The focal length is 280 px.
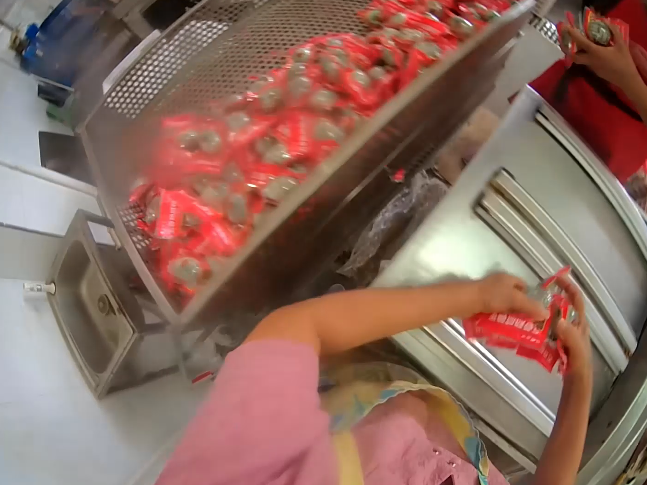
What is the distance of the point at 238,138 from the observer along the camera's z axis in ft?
1.52

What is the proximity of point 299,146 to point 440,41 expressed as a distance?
0.36 metres

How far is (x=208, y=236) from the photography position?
0.43m

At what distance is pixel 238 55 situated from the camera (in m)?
0.63

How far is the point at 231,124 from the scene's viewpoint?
0.47 meters

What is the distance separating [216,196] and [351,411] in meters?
0.39

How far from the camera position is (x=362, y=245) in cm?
125.6

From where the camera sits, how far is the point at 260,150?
473 mm

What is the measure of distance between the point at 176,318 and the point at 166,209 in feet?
0.64

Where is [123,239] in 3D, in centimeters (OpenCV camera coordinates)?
(-36.3, -0.6, 42.2)

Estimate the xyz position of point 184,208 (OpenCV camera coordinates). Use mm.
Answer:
(-249, -61, 466)

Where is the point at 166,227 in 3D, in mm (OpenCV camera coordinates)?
(-278, -26, 447)

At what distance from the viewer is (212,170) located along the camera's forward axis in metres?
0.47

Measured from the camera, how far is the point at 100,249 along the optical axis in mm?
729

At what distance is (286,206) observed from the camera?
1.249ft
